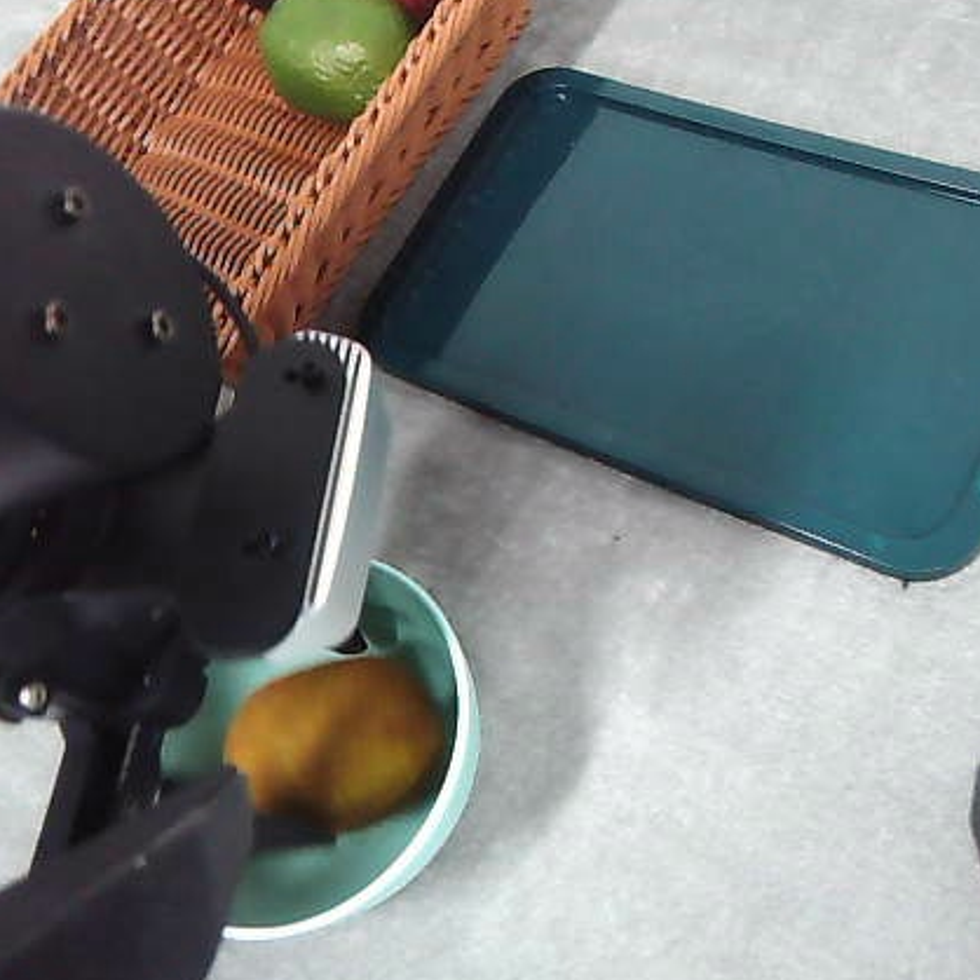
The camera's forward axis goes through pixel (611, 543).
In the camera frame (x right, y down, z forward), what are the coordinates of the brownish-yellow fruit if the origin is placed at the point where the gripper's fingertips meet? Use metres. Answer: (-0.087, 0.033, 0.208)
